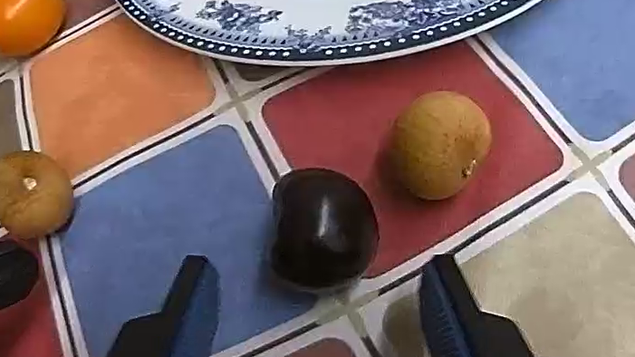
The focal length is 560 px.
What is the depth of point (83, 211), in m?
0.166
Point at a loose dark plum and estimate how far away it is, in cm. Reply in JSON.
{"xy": [324, 229], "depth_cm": 12.5}
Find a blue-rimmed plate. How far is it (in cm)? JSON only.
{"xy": [356, 39], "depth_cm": 16.6}
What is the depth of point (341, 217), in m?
0.126
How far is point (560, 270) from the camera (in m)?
0.129
